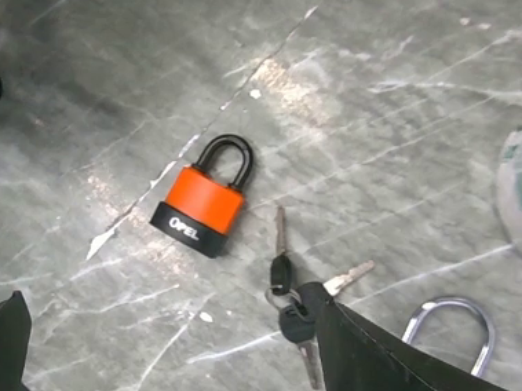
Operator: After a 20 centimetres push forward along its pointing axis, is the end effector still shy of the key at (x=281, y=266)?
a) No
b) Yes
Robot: a
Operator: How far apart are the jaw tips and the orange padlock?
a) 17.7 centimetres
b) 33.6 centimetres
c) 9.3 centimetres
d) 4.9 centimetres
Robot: a
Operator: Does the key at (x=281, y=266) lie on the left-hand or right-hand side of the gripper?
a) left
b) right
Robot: b
